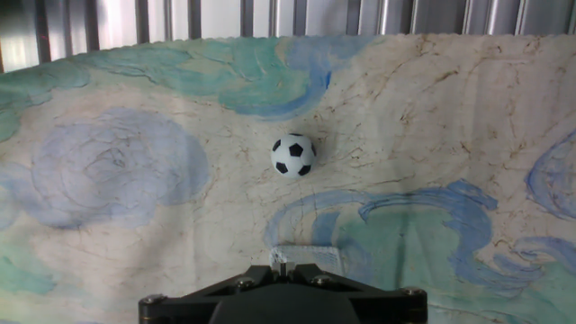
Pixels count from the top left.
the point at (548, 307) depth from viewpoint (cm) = 35.4
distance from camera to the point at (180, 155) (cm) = 32.9
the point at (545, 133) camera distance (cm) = 31.6
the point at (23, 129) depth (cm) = 32.5
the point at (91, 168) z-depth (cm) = 33.4
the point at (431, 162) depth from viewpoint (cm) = 32.5
